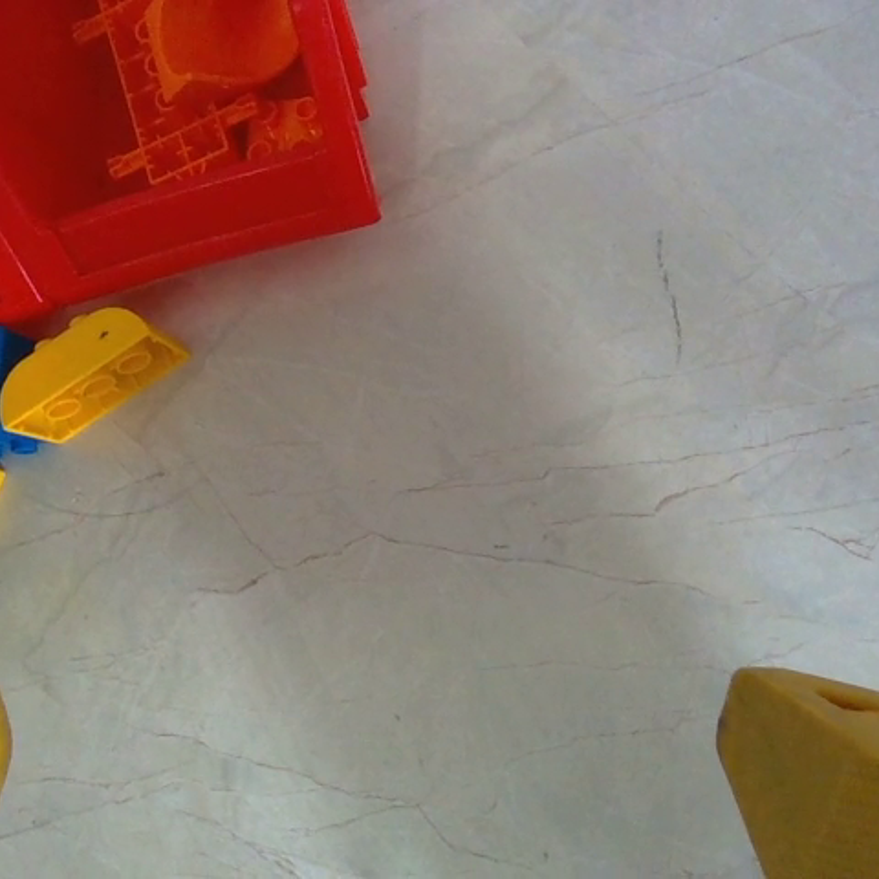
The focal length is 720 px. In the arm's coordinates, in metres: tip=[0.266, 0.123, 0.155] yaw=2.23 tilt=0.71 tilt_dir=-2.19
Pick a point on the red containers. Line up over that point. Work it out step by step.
Red containers: at (231, 217)
Where the gripper would land: (468, 644)
Offset right in the picture: about -0.066 m
Offset up in the picture: about 0.136 m
Picture right, in the arm's axes = (cos(yaw), sin(yaw)) = (cos(2.23), sin(2.23)) = (-0.612, 0.790)
Picture up, in the arm's axes = (-sin(yaw), cos(yaw)) = (-0.790, -0.612)
Move = offset right * picture right + offset up * picture up = -0.066 * (-0.612, 0.790) + 0.136 * (-0.790, -0.612) = (-0.067, -0.135) m
New position = tip + move = (0.266, 0.123) + (-0.067, -0.135) = (0.199, -0.012) m
Distance to move = sqrt((-0.067)^2 + (-0.135)^2) = 0.151 m
Already lined up (within 0.02 m)? 0.151 >= 0.02, so no
